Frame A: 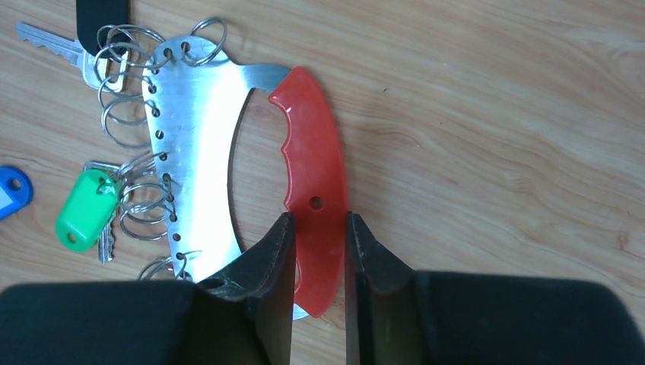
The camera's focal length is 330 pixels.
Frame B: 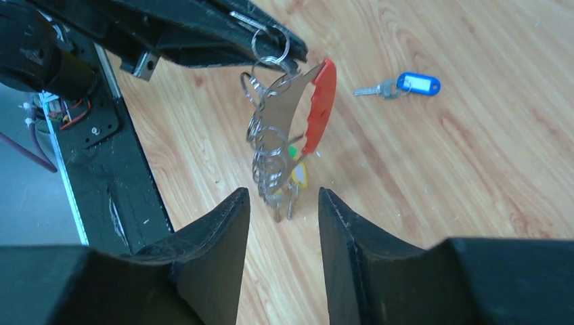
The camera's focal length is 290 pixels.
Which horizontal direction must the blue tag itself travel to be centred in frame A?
Right
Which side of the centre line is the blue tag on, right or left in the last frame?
Right
